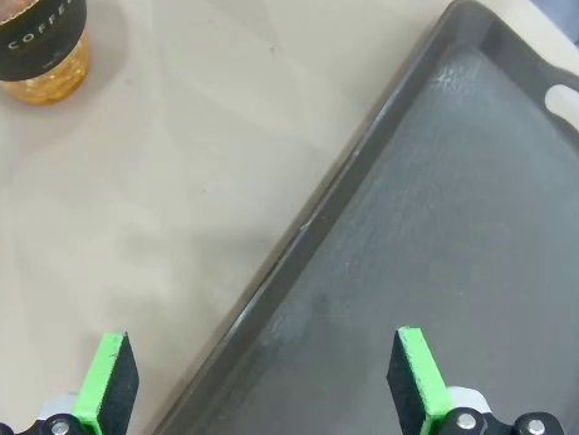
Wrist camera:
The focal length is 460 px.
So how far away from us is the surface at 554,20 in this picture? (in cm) 157.1 cm from the camera.
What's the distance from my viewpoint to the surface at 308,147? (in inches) That's 10.4 in.
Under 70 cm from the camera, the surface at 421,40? Yes.
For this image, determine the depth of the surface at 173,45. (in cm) 25.4 cm or so.
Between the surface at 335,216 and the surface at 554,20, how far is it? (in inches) Roughly 74.9 in.
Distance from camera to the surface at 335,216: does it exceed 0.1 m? Yes.
